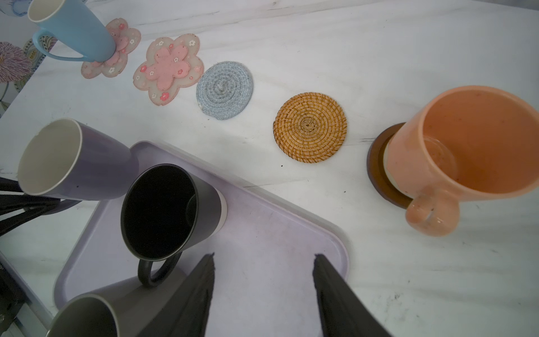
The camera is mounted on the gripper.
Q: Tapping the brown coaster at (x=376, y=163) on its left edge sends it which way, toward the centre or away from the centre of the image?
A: Away from the centre
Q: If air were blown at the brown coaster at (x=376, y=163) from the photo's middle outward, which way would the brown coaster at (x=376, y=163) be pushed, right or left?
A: Right
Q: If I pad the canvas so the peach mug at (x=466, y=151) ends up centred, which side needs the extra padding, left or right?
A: Right
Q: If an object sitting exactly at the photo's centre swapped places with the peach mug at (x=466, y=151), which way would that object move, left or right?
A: Right
